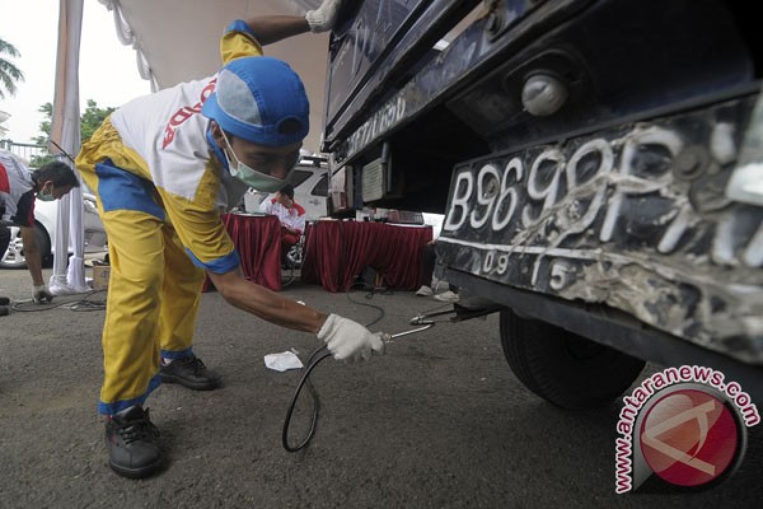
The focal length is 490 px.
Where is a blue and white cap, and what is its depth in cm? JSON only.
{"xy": [260, 102], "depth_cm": 115.4}
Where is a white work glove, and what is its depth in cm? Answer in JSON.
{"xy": [350, 340], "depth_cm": 121.5}
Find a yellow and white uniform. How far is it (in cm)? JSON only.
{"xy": [159, 225], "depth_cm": 142.0}
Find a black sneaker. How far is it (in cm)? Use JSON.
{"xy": [133, 443], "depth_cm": 124.4}
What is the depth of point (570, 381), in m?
1.512
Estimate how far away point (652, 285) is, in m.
0.668
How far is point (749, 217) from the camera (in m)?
0.592
